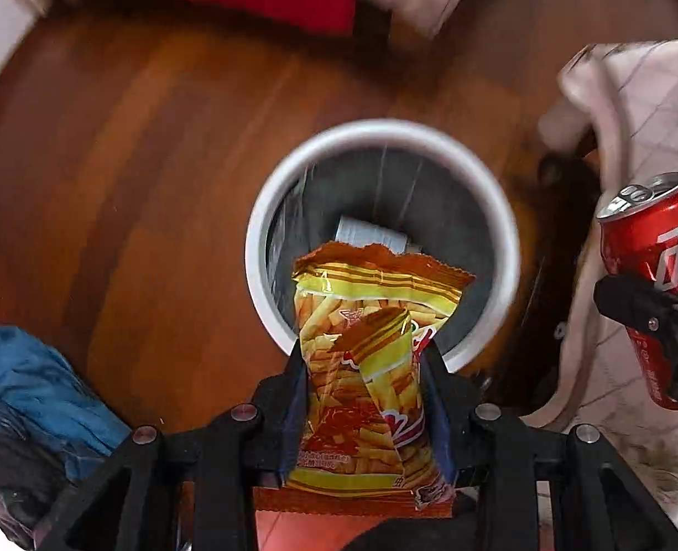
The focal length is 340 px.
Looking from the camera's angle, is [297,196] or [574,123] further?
[574,123]

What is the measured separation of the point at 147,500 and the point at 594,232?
1.483ft

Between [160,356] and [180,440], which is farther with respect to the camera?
[160,356]

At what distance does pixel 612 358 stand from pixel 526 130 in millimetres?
526

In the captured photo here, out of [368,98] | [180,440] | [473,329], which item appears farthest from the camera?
[368,98]

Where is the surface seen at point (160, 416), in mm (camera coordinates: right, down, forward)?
(-343, 270, 543)

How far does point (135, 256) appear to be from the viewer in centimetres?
56.9

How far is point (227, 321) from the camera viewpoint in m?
0.557

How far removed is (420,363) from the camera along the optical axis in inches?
4.06

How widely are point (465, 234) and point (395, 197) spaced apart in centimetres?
11.0

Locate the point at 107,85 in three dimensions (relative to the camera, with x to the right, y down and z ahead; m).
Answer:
(-0.600, -0.463, 0.608)

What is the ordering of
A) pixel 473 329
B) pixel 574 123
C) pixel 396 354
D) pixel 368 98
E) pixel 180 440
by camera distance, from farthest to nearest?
pixel 368 98, pixel 574 123, pixel 473 329, pixel 396 354, pixel 180 440

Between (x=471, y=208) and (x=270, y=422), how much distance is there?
0.306m

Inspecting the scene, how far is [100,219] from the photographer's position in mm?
578

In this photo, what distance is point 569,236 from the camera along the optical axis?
509 millimetres

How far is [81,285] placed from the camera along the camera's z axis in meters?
0.567

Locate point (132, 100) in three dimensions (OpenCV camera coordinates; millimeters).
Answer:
(-486, -390, 601)

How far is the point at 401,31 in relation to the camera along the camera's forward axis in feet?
1.762

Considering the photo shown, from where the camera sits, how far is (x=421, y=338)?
0.341 ft

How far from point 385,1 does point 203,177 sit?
44.3 cm

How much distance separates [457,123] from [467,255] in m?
0.358

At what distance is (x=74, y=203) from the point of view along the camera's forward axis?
58.3 centimetres
